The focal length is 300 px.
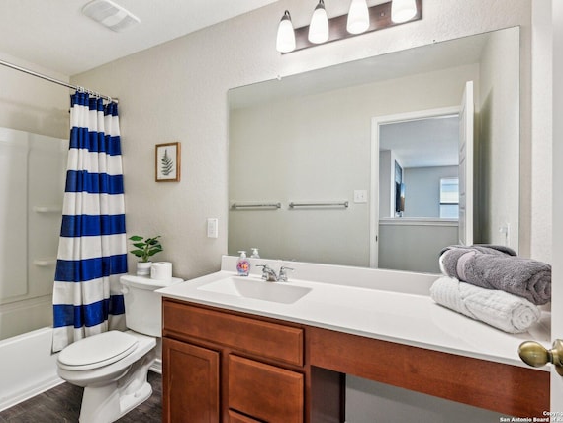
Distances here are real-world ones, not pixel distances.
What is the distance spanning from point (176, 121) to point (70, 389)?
6.33 ft

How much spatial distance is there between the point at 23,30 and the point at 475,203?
287cm

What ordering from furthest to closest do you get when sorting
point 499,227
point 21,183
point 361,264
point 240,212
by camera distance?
point 21,183
point 240,212
point 361,264
point 499,227

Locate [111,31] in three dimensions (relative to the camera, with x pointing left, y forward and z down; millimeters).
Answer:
(1128, 1945, -1192)

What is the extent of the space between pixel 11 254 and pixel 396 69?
2.89 metres

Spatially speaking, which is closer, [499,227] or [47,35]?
[499,227]

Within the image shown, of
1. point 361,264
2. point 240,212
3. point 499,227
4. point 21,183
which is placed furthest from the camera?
point 21,183

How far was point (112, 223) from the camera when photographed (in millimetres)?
2178

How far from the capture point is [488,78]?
129cm

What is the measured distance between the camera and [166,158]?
2090mm

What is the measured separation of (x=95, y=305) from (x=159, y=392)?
0.74 meters

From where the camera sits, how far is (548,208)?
106 cm

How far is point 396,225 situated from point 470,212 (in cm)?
30

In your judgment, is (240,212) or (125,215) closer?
(240,212)

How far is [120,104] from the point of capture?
233 cm

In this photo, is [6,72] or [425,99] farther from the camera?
[6,72]

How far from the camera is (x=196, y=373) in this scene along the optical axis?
129 cm

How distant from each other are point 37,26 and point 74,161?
35.2 inches

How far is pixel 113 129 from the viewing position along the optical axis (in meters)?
2.25

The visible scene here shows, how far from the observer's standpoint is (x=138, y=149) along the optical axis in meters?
2.24

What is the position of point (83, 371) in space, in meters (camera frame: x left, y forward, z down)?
(0.98, 1.45, 0.79)

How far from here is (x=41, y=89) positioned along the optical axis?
2.48m

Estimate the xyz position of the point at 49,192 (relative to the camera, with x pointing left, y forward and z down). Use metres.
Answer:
(1.93, 2.43, -0.16)
